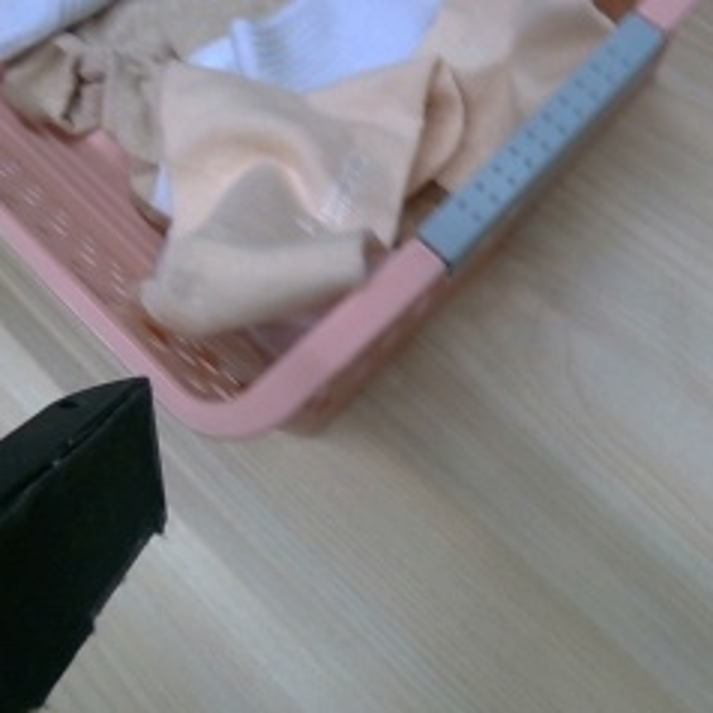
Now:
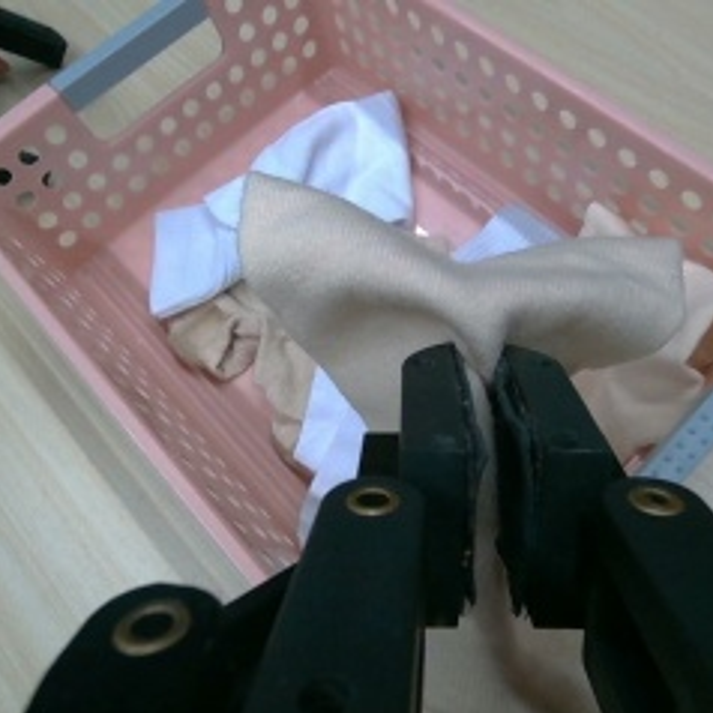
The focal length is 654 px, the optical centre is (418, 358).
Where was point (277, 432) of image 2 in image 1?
[135, 186]
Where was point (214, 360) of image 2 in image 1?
[58, 110]
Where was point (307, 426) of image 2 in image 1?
[163, 168]
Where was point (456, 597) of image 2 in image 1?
on the gripper
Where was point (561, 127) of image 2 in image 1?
out of view
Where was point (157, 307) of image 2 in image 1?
out of view
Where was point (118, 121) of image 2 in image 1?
out of view
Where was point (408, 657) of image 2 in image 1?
on the gripper
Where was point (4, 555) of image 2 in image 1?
out of view
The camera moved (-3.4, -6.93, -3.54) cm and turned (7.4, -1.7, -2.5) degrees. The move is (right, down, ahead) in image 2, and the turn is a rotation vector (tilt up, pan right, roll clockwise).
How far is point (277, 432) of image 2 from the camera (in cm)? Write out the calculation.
Same point in image 1: (135, 186)
Lens distortion: small
Without the rotation = (135, 186) rotated by (-7.4, 1.7, 2.5) degrees = (170, 264)
Disparity in y = 264 - 432 = -168 px
Pixels from centre = 264 - 358 = -94 px
Depth = (focal length * move down - pixels from centre * move ahead) / disparity = (654 * (-6.93) - (-94) * (-3.54)) / (-168) = (-4532.22 - 332.76) / (-168) = -4864.98 / (-168) = 29.0 cm
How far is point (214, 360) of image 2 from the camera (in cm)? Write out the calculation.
Same point in image 1: (58, 110)
Lens distortion: small
Without the rotation = (58, 110) rotated by (-7.4, 1.7, 2.5) degrees = (105, 192)
Disparity in y = 192 - 360 = -168 px
Pixels from centre = 192 - 358 = -166 px
Depth = (focal length * move down - pixels from centre * move ahead) / disparity = (654 * (-6.93) - (-166) * (-3.54)) / (-168) = (-4532.22 - 587.64) / (-168) = -5119.86 / (-168) = 30.5 cm
